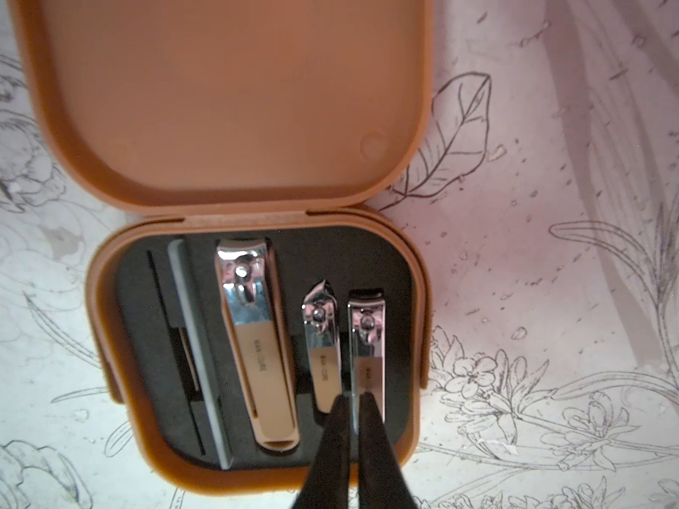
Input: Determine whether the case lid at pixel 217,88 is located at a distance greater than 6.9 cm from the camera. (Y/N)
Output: Y
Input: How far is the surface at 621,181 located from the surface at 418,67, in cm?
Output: roughly 8.4 cm
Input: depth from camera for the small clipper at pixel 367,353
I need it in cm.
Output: roughly 10.0 cm
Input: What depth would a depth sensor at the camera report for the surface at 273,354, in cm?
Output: roughly 10.0 cm
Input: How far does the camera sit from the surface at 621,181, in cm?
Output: roughly 9.7 cm
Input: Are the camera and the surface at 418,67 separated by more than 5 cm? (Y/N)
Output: Y
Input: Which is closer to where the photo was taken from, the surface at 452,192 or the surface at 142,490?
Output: the surface at 452,192
